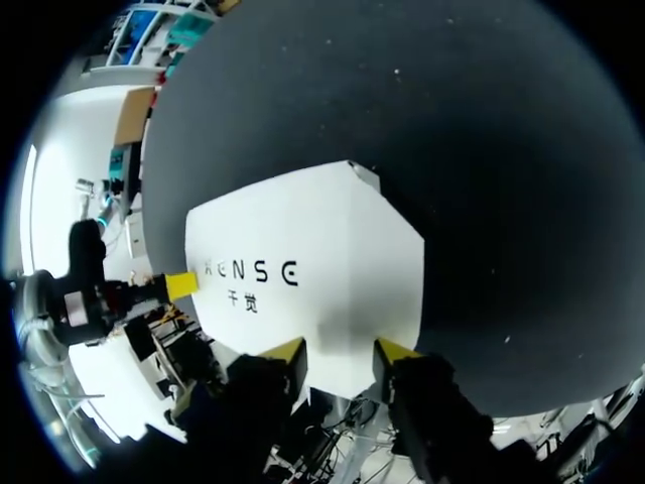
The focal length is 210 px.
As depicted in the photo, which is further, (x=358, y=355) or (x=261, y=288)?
(x=261, y=288)

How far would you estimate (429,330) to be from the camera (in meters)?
0.14

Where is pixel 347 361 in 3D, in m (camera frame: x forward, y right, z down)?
(0.119, 0.006, 0.063)

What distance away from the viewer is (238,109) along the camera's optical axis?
6.95 inches

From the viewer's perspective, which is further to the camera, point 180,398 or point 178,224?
point 180,398

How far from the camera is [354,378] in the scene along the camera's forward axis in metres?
0.12

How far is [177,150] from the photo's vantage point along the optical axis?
0.26 meters

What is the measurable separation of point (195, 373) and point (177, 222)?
111.67 inches

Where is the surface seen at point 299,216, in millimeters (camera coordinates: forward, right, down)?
(115, -21, -24)

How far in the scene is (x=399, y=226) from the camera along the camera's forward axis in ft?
0.35

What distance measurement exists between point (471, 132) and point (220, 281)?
0.22m

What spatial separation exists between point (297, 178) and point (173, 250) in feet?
1.23

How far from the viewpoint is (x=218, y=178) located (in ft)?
0.69

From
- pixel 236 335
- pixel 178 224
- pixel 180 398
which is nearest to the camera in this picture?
pixel 236 335

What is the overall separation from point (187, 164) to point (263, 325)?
0.942ft

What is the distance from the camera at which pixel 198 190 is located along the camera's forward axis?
0.788 feet

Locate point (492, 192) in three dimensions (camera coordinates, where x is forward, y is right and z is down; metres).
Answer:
(0.099, 0.095, -0.041)

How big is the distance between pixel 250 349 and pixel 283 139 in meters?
0.18

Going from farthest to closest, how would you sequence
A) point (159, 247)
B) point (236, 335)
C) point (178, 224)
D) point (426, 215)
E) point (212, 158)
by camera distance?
1. point (159, 247)
2. point (178, 224)
3. point (212, 158)
4. point (236, 335)
5. point (426, 215)

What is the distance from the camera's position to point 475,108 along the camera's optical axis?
88 mm

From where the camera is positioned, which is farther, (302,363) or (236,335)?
(236,335)

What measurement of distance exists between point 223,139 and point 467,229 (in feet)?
0.86

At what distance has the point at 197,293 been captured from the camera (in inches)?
7.58
